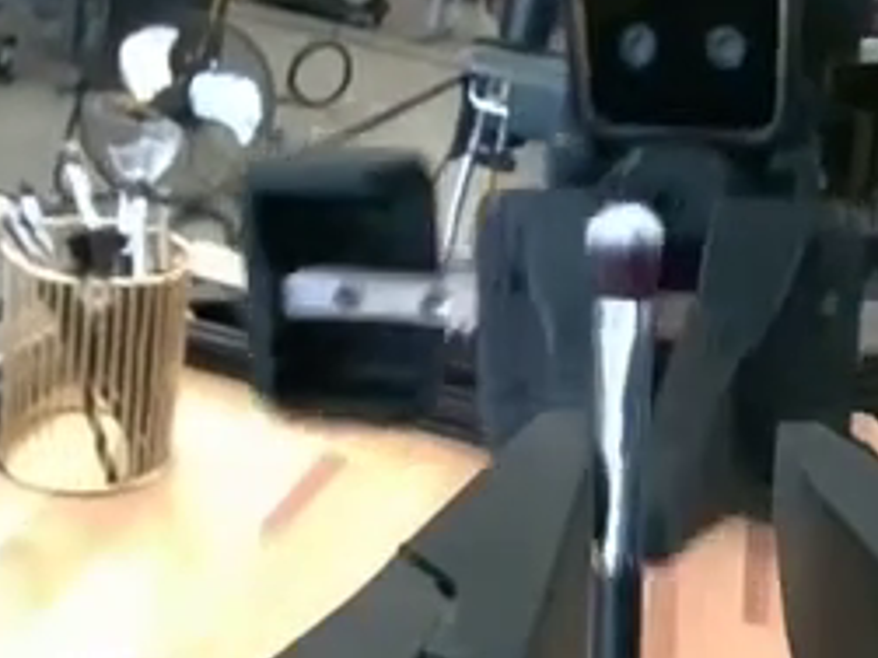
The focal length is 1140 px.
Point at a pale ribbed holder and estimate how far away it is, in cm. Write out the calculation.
Pixel: (89, 327)
Endpoints: (86, 495), (94, 278)
Size in pixels = sqrt((94 - 86)**2 + (495 - 278)**2) = 217 px
Physical size ~ 9.8 cm
Depth = focal length * physical size / size in pixels = 1140 * 9.8 / 217 = 51.5 cm
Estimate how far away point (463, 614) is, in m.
0.067
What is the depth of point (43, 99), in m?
3.917
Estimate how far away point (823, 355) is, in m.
0.210
